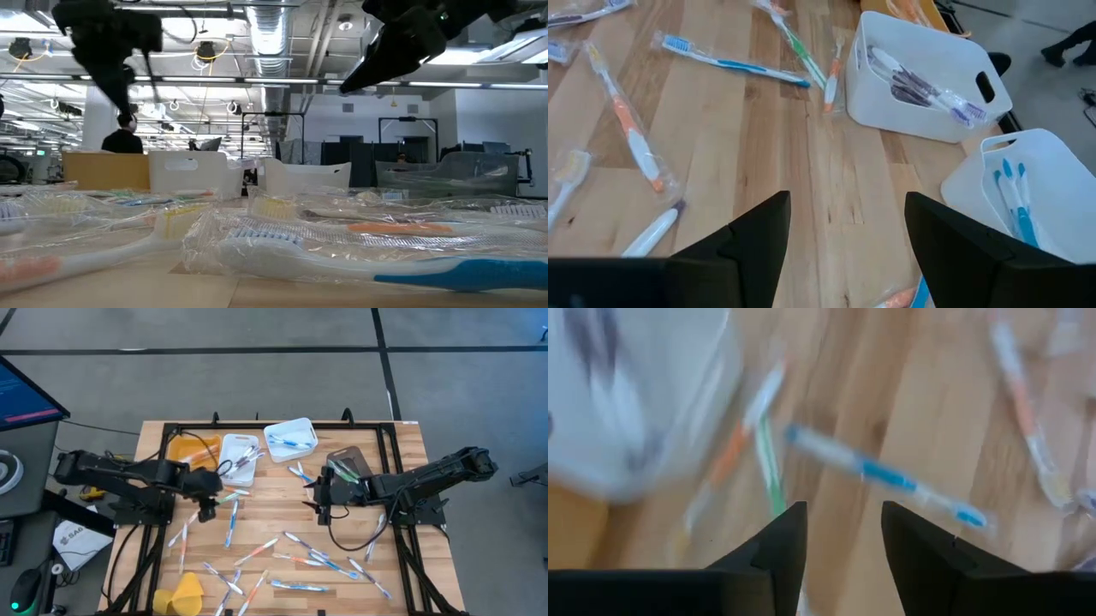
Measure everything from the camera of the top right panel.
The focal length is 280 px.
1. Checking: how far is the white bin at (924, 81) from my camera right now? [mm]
Roughly 364 mm.
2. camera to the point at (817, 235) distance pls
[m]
Around 0.27 m.
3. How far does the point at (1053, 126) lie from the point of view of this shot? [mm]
About 2179 mm from the camera.
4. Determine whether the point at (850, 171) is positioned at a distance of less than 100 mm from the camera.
no
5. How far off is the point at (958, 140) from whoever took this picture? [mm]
Roughly 385 mm from the viewpoint.
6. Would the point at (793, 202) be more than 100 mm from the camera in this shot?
yes
